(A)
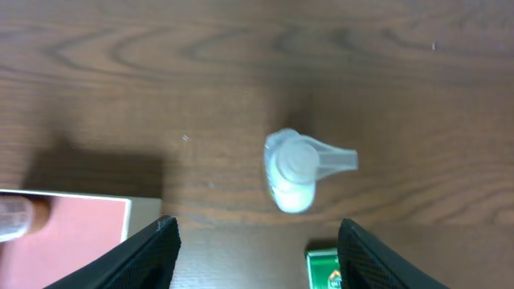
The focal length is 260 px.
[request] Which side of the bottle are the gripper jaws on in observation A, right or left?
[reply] right
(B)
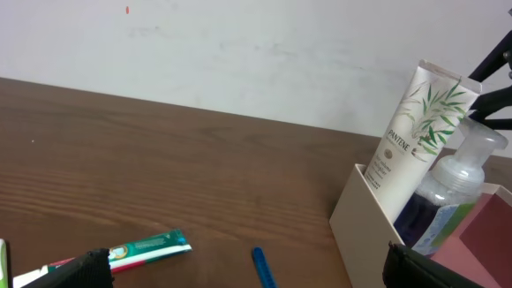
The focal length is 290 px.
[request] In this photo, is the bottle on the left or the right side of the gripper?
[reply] right
